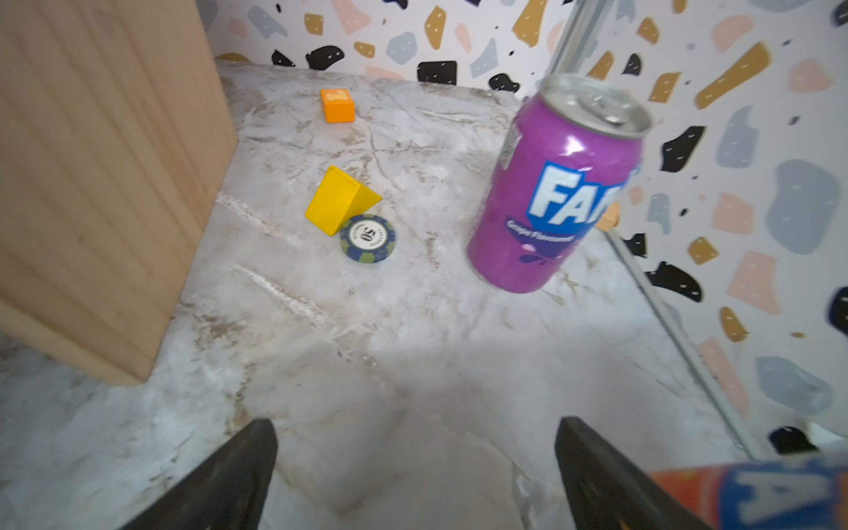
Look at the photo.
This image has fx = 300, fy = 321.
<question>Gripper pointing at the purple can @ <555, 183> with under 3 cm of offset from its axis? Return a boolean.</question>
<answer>False</answer>
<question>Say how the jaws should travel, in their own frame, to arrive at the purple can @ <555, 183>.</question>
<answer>Right 6.4 cm, up 5.6 cm, forward 7.9 cm</answer>
